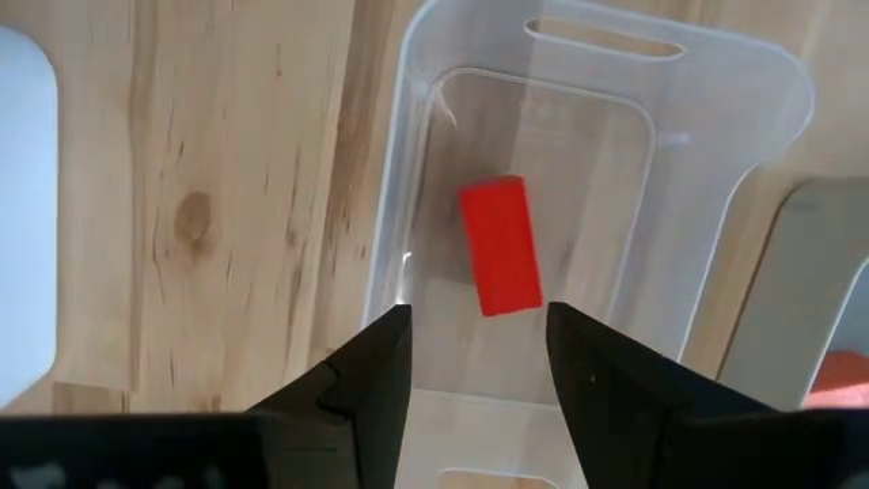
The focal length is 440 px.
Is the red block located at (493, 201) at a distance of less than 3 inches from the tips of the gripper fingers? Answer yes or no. No
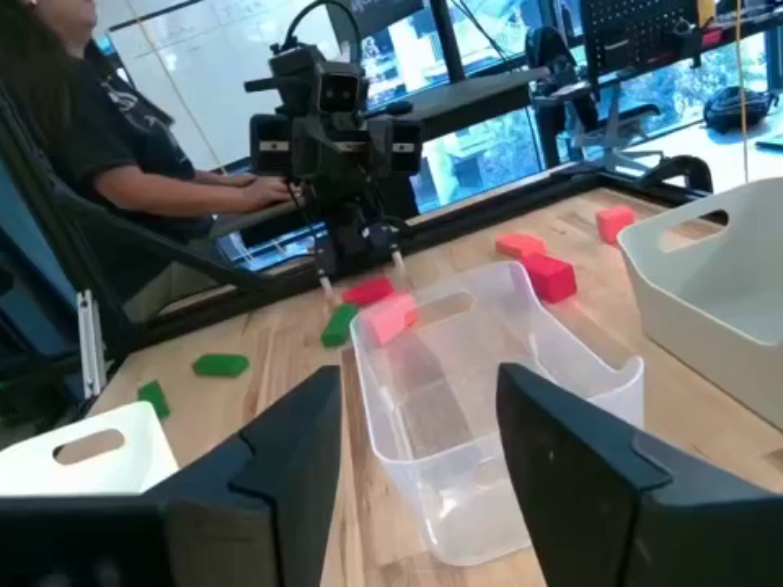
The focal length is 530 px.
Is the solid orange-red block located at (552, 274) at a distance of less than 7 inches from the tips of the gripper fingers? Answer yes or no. No
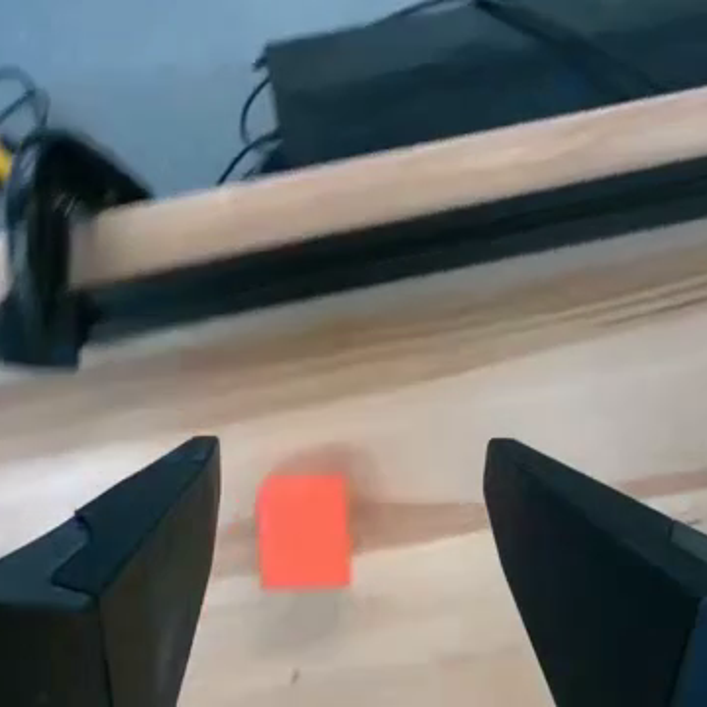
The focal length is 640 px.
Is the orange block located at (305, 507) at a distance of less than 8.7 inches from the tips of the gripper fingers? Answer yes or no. Yes
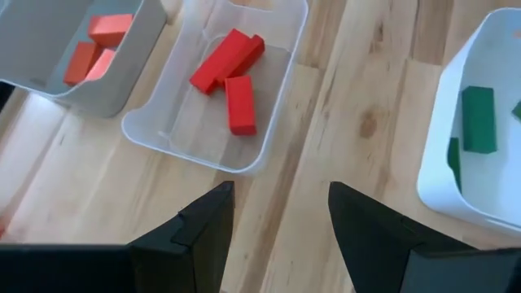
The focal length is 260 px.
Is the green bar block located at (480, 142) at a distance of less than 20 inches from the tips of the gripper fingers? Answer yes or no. Yes
